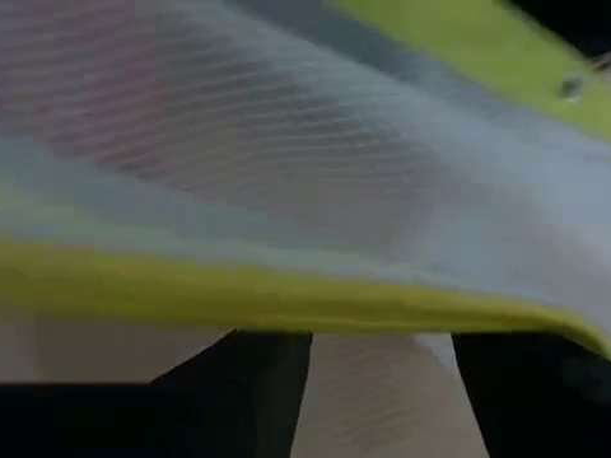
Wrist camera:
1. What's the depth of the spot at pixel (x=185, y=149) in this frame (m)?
0.152 m
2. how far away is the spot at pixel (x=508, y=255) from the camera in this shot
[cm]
17.1 cm
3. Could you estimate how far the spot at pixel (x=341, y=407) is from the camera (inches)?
6.0 in
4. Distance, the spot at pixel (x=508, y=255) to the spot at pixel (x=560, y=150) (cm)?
6.5 cm
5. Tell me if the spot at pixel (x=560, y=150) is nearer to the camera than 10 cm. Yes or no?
no
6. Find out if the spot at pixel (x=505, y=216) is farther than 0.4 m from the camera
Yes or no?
no
